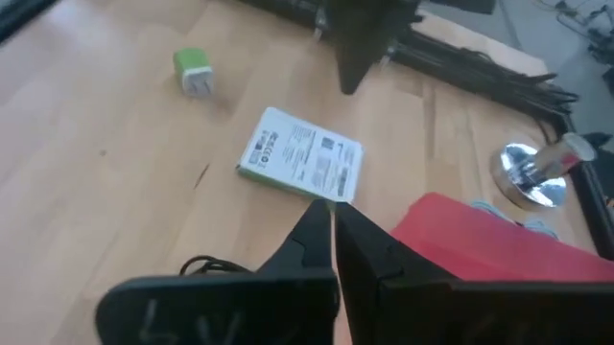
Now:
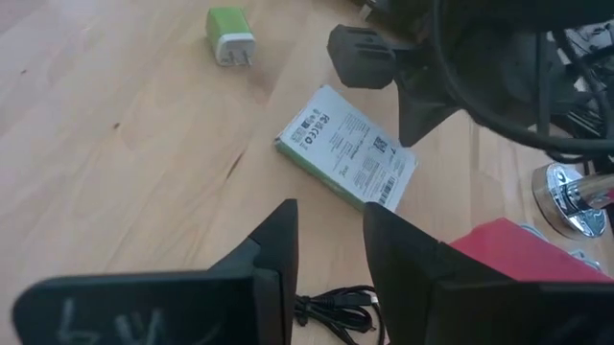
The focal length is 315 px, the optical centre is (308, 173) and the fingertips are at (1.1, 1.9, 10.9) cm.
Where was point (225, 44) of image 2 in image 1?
[188, 77]
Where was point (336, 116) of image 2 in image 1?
[283, 131]
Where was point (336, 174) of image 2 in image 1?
[295, 181]
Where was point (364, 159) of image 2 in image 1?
[316, 160]
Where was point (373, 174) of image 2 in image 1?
[328, 171]
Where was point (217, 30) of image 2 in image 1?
[181, 66]
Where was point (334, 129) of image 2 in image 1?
[284, 143]
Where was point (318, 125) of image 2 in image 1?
[270, 143]
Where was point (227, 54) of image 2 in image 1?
[191, 85]
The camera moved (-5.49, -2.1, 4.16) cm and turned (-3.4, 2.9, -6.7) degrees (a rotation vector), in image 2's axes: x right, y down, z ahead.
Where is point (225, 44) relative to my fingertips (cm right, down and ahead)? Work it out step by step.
Same point in image 1: (188, 77)
Lens distortion: small
Without the rotation = (188, 77) rotated by (3.4, -2.9, 6.7) degrees = (180, 39)
Parallax in x = 180 - 225 = -45 px
Pixels from centre = 180 - 308 = -128 px
Depth = (focal length × move right - pixels from centre × move ahead) / parallax = (315 × (-5.49) - (-128) × 4.16) / (-45) = (-1729.35 - (-532.48)) / (-45) = -1196.87 / (-45) = 26.6 cm
Right of the camera = (x - centre x) × depth / focal length = (225 - 308) × 26.6 / 315 = -7.0 cm
Down from the camera = (y - centre y) × depth / focal length = (44 - 173) × 26.6 / 315 = -10.9 cm
Offset = (right, down, depth) - fingertips = (-7.0, -10.9, 26.6) - (1.1, 1.9, 10.9) = (-8.1, -12.8, 15.7) cm
Would closing now pinch that exact spot? no
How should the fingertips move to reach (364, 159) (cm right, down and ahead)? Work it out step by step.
Same point in image 1: (316, 160)
Lens distortion: small
Without the rotation = (316, 160) rotated by (3.4, -2.9, 6.7) degrees = (303, 141)
Parallax in x = 303 - 364 = -61 px
Pixels from centre = 303 - 308 = -5 px
Depth = (focal length × move right - pixels from centre × move ahead) / parallax = (315 × (-5.49) - (-5) × 4.16) / (-61) = (-1729.35 - (-20.8)) / (-61) = -1708.55 / (-61) = 28.0 cm
Right of the camera = (x - centre x) × depth / focal length = (364 - 308) × 28.0 / 315 = 5.0 cm
Down from the camera = (y - centre y) × depth / focal length = (159 - 173) × 28.0 / 315 = -1.2 cm
Offset = (right, down, depth) - fingertips = (5.0, -1.2, 28.0) - (1.1, 1.9, 10.9) = (3.9, -3.1, 17.1) cm
Would closing now pinch that exact spot? no
